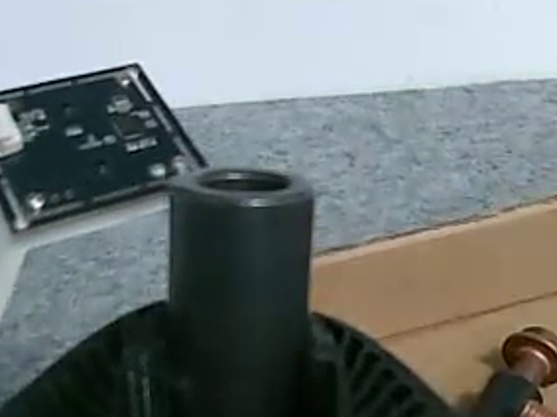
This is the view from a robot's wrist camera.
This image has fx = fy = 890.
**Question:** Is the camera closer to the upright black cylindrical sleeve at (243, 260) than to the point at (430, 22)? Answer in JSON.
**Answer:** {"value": true}

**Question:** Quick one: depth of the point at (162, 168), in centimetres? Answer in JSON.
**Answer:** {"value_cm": 19.1}

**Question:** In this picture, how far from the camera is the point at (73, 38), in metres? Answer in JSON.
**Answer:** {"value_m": 0.451}

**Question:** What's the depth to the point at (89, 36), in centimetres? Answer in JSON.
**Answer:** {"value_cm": 45.0}

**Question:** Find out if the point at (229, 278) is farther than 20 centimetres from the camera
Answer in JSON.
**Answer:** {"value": false}

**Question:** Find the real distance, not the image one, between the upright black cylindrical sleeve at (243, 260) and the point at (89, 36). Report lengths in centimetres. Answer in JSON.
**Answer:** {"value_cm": 36.5}

